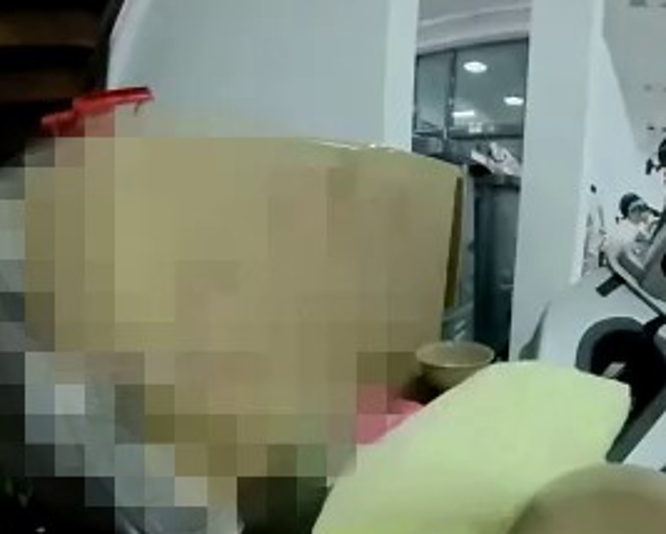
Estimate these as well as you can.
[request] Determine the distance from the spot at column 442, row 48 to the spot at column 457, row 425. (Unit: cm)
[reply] 545.3 cm
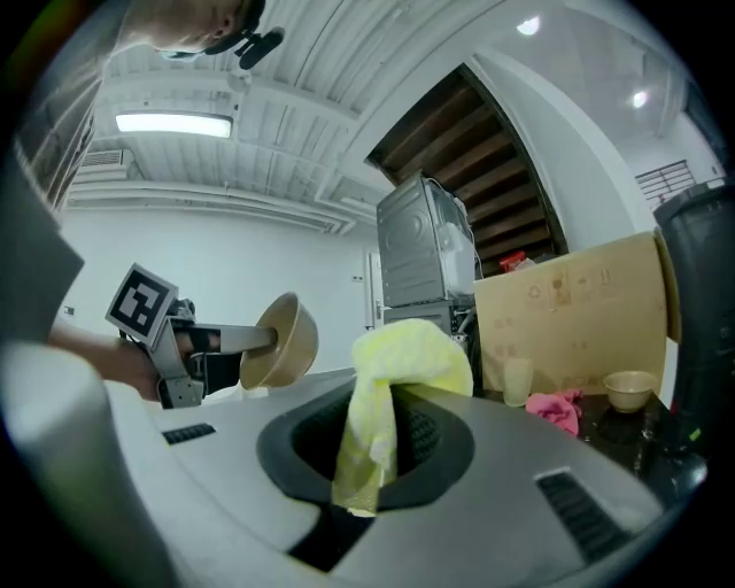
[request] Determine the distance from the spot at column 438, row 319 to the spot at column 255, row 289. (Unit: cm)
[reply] 209.4 cm
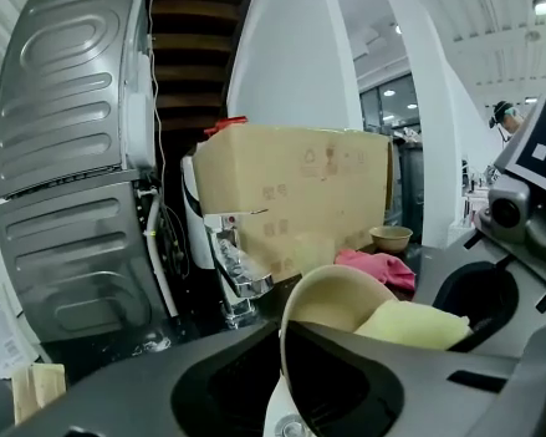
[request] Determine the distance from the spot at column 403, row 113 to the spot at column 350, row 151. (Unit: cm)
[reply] 442.5 cm
